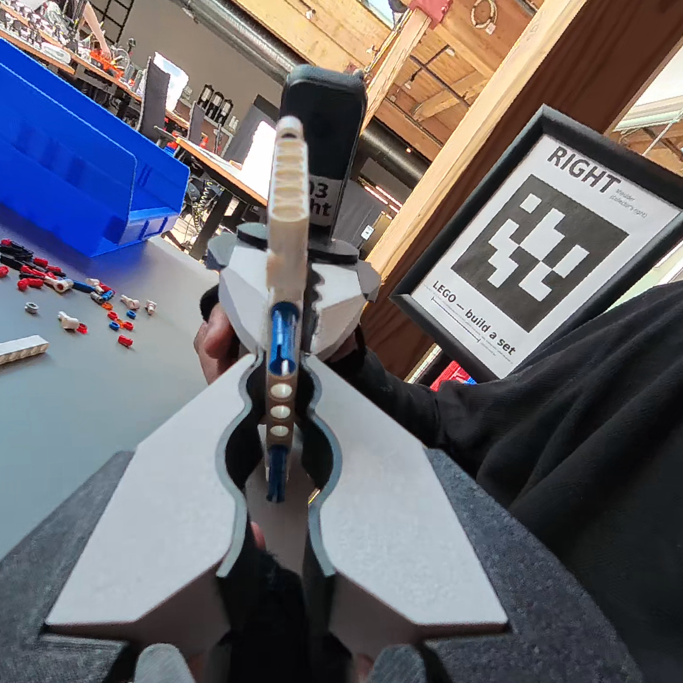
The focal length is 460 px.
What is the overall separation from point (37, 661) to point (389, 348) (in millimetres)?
848

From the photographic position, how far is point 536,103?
80.9cm

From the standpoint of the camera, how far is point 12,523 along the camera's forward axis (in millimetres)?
152

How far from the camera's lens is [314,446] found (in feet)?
0.34

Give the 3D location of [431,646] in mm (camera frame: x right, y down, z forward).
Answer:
(12, 41, 58)

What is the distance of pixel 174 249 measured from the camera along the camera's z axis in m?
0.64

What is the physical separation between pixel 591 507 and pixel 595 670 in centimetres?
27.6

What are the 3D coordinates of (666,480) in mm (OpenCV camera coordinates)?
(185, 84, 282)

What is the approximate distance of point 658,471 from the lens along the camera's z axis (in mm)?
289

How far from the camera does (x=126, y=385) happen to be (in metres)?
0.28

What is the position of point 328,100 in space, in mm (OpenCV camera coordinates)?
(-10, -121, 262)

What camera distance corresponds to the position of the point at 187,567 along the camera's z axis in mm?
64

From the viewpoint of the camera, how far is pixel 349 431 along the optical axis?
10.1 centimetres

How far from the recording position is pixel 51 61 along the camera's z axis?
307.3 centimetres
